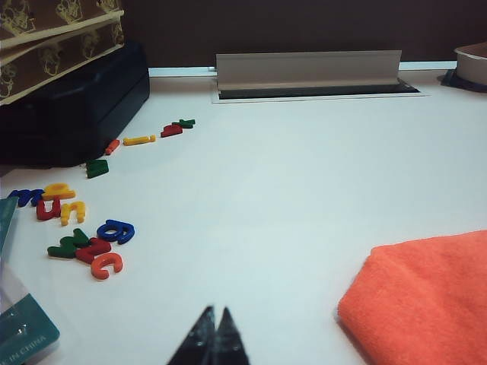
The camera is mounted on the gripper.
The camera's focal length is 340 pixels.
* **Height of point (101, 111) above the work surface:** 5cm
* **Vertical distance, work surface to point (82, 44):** 11cm
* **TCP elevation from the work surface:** 13cm
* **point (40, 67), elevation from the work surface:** 11cm
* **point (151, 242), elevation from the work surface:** 0cm
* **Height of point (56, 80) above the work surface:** 9cm
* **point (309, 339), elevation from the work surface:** 0cm
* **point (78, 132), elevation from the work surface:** 4cm
